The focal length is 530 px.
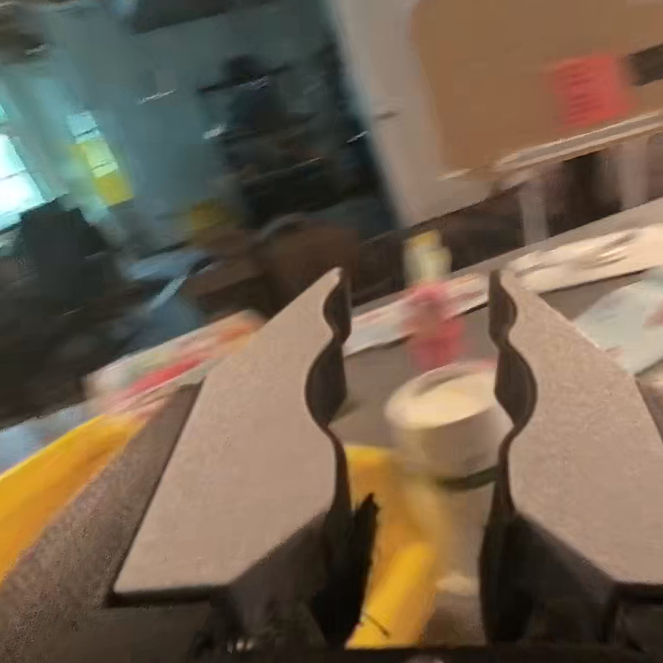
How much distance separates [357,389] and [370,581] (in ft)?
0.975

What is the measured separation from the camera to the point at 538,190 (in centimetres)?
389.9

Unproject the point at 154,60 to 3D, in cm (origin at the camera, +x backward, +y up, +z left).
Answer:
(-523.9, 247.9, 152.7)

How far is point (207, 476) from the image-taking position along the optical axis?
0.081 m

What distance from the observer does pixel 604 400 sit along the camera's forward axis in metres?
0.083

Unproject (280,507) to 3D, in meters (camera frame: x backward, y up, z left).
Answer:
(-0.074, -0.024, 0.006)

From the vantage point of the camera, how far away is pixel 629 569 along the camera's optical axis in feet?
0.193

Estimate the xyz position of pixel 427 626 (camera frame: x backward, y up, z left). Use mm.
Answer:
(-285, -161, -55)

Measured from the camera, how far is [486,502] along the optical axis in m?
0.324

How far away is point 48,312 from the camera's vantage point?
4.213 m

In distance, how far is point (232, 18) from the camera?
4729 mm

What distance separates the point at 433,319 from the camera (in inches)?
15.59

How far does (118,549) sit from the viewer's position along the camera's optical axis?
2.86 inches
